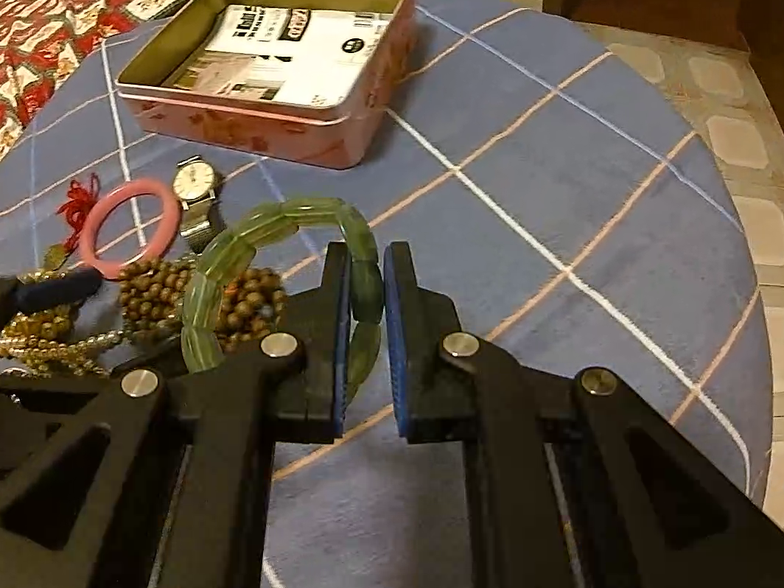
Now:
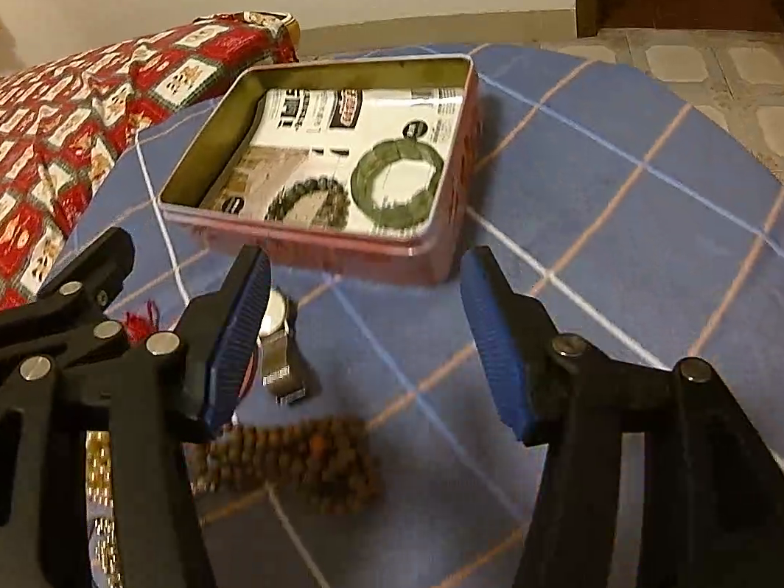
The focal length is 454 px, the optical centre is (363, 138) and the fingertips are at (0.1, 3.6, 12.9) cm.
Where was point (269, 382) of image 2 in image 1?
[187, 233]
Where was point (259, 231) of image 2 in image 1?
[199, 104]
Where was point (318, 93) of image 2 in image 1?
[273, 10]
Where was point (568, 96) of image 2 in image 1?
[497, 31]
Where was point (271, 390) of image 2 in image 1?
[189, 242]
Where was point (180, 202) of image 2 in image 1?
[135, 83]
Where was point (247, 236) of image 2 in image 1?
[188, 109]
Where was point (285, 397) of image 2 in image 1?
[202, 250]
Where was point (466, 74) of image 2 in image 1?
out of view
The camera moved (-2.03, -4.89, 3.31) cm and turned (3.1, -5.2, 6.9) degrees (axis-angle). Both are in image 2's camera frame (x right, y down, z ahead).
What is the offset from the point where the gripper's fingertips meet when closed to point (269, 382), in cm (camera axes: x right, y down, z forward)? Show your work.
In image 1: (187, 233)
Lens distortion: too large to triangulate
Estimated depth ≈ 20.0 cm
Right of the camera ≈ -4.7 cm
Down from the camera ≈ 12.2 cm
Offset = (right, down, depth) − fingertips = (-4.7, 12.2, 20.0) − (0.1, 3.6, 12.9) = (-4.8, 8.6, 7.1) cm
Would the fingertips close on that exact spot? no
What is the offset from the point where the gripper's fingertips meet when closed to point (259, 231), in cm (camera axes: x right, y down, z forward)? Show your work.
In image 1: (199, 104)
Lens distortion: small
With the camera's turn undone = (199, 104) rotated by (-3.1, 5.2, -6.9) degrees = (243, 146)
Shift in y = 146 − 231 = -85 px
Pixels from centre = 146 − 138 = 8 px
Depth = (focal length × move down − pixels from centre × move ahead) / shift = (454 × (-4.89) − 8 × 3.31) / (-85) = (-2220.06 − 26.48) / (-85) = -2246.54 / (-85) = 26.4 cm
Right of the camera ≈ -6.2 cm
Down from the camera ≈ 5.6 cm
Offset = (right, down, depth) − fingertips = (-6.2, 5.6, 26.4) − (0.1, 3.6, 12.9) = (-6.3, 2.0, 13.5) cm
Would the fingertips close on that exact spot? no
